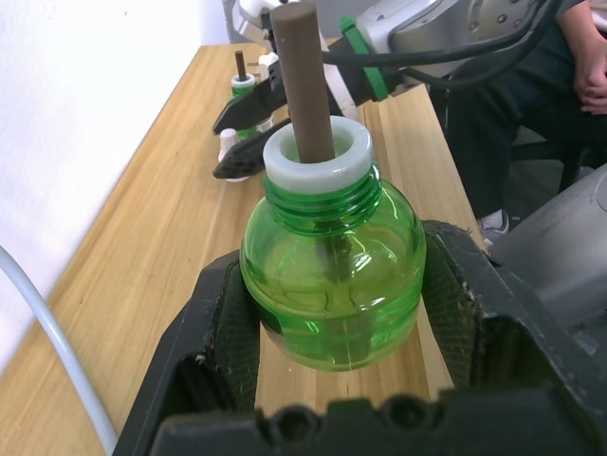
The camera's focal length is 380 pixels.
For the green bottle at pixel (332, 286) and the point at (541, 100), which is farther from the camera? the point at (541, 100)
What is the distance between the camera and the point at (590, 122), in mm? 894 mm
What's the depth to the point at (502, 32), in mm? 229 mm
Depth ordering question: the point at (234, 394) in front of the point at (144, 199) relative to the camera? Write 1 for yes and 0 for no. 1
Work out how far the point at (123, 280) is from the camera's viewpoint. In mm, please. 272 mm
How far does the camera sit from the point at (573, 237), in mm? 257 mm
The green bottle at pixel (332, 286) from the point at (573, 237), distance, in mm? 256 mm
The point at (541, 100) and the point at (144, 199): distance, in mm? 969 mm
